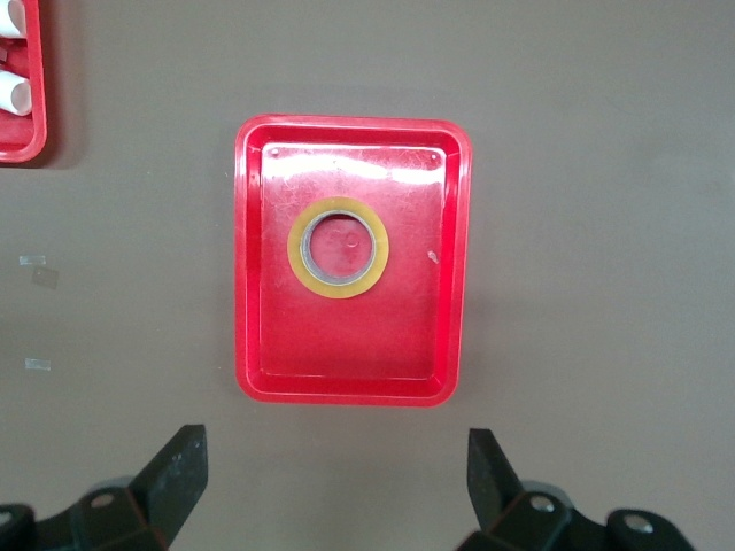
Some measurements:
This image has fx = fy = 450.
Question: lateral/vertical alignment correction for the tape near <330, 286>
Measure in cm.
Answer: 3.0cm to the left / 1.1cm up

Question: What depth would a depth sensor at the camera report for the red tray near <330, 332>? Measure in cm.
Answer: About 55.0cm

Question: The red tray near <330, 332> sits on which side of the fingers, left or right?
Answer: Left

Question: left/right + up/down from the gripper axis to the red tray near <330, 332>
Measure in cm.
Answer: 3.5cm to the left / 5.3cm down

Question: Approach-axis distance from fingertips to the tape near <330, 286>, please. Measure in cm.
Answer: About 33.4cm

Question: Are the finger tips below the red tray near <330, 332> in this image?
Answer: Yes

